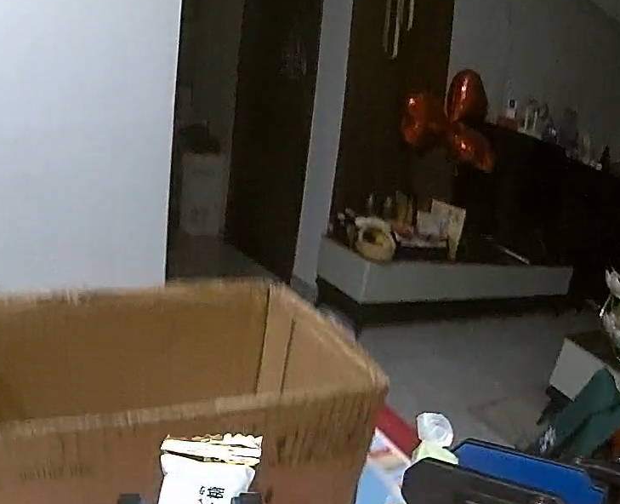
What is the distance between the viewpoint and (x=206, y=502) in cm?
11.1

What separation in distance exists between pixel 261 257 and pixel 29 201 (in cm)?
214.8

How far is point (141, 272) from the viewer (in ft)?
4.606

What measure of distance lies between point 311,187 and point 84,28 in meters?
1.757

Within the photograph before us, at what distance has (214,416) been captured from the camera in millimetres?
216

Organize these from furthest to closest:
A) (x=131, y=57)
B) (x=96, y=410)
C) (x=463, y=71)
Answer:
(x=463, y=71)
(x=131, y=57)
(x=96, y=410)

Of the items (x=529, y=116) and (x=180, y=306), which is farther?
(x=529, y=116)

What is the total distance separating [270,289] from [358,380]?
11.7 centimetres

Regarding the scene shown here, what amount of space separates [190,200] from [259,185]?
57.3 cm

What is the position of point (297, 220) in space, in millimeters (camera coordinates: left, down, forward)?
(67, -177, 2919)

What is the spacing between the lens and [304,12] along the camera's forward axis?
2.742 metres

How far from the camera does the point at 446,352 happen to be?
2.511 m

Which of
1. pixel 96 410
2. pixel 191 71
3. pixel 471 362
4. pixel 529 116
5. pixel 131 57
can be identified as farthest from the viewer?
pixel 191 71

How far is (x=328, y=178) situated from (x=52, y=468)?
251.7 cm

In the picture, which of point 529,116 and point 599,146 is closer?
point 529,116

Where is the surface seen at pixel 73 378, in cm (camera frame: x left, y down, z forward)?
(16.1, 8.3, 32.3)

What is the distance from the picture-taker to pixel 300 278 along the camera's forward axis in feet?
9.475

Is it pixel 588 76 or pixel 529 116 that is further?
pixel 588 76

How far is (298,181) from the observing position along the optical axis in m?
2.907

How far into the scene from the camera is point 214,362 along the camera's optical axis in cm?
37.7

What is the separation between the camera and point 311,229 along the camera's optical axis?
279.5 cm

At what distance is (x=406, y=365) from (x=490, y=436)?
0.542 metres

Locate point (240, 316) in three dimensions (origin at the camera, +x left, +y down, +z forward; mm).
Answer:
(50, 46, 375)
